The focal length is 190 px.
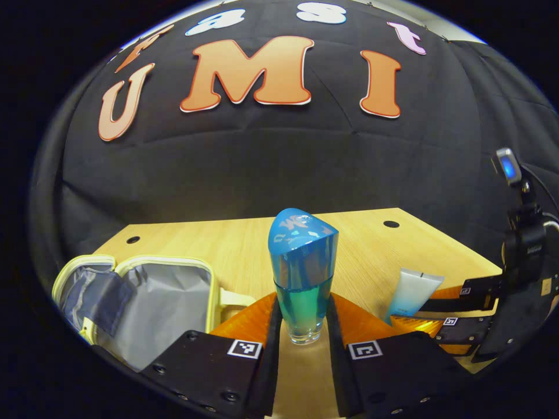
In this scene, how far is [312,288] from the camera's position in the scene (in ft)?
0.319

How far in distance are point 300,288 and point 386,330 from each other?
58 mm

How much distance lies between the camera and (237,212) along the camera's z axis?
63.8 centimetres

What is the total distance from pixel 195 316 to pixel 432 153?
96.4 cm

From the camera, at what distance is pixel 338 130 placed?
52.2cm

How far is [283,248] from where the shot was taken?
87mm

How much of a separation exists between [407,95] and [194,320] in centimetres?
94.0

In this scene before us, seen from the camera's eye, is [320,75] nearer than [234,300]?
No

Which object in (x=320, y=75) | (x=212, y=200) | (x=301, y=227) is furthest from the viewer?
(x=212, y=200)

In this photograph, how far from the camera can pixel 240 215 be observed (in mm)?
644

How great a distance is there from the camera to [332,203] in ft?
2.119

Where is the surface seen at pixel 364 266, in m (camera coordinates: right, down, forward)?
(0.183, 0.145, 0.362)

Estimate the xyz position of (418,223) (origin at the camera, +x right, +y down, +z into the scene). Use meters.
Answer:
(0.493, 0.054, 0.531)

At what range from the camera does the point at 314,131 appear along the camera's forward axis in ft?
1.703

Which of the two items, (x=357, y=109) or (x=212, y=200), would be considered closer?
(x=357, y=109)

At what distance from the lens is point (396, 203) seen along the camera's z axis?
0.662 m

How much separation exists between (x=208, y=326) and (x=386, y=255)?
0.413m

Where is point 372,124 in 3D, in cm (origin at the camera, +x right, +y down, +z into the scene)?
(29.8, -32.8, 50.2)

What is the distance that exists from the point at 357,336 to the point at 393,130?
2.283ft

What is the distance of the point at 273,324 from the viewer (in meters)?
0.091

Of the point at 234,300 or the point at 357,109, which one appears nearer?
the point at 234,300

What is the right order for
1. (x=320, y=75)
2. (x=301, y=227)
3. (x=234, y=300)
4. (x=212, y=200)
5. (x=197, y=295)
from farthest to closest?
(x=212, y=200) > (x=320, y=75) > (x=197, y=295) > (x=234, y=300) > (x=301, y=227)

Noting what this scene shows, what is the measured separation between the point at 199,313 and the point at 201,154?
485 millimetres
